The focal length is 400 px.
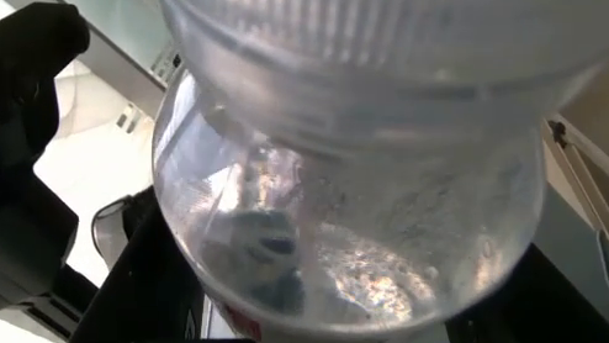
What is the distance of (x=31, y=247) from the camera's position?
245mm

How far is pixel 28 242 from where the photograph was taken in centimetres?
24.2

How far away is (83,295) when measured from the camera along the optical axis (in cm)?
28.5

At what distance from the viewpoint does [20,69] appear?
174 millimetres

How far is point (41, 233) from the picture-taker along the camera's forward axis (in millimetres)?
246

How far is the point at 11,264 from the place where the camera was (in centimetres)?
24.3

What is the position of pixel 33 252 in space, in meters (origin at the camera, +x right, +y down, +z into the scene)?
(-0.175, 0.052, 0.247)

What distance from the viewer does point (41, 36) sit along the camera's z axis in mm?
186

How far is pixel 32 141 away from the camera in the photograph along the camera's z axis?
21.5 centimetres

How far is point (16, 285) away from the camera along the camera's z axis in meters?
0.25
